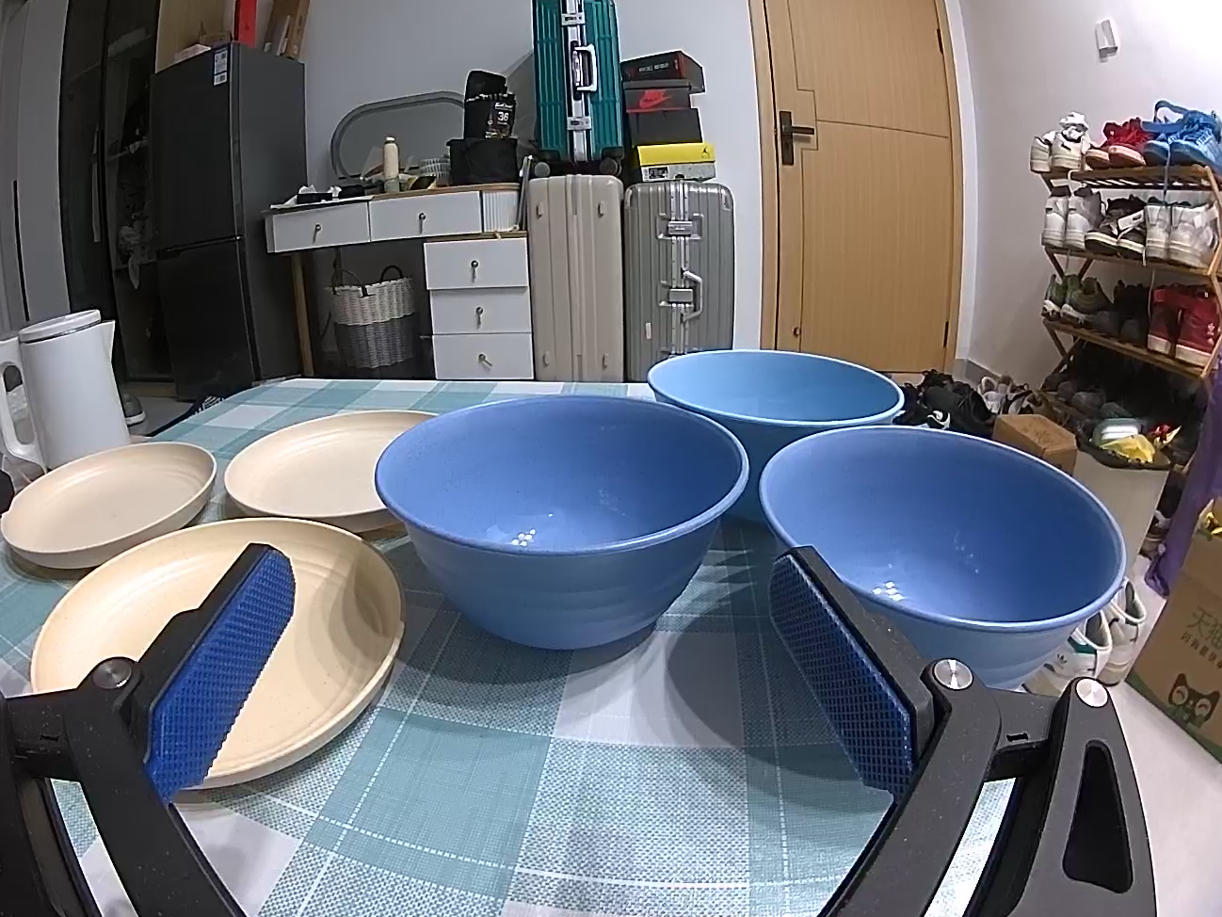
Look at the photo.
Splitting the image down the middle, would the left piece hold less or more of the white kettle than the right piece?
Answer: More
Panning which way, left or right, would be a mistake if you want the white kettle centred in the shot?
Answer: Right
